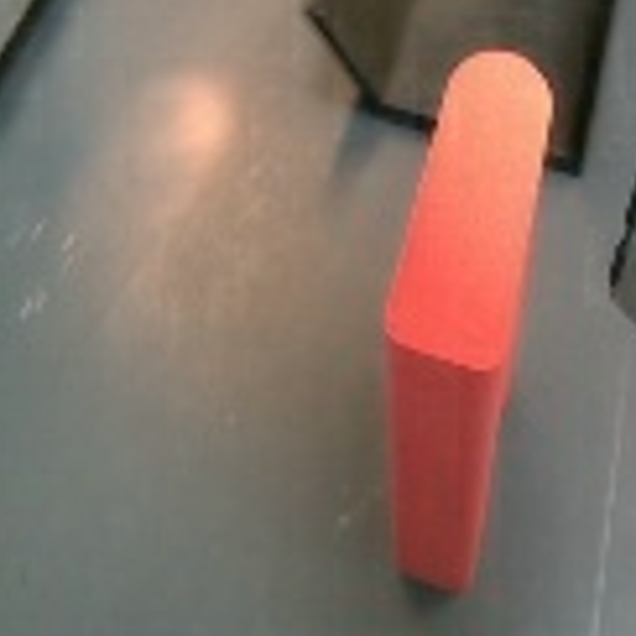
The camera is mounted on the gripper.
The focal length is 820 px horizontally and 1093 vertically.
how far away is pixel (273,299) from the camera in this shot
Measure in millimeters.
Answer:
About 282mm
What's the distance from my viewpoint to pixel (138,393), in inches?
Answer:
About 10.7in
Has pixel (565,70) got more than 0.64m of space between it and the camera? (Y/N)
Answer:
N
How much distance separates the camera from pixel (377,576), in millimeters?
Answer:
About 242mm
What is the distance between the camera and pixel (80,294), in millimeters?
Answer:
About 290mm
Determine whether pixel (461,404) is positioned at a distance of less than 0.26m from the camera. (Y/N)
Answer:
Y
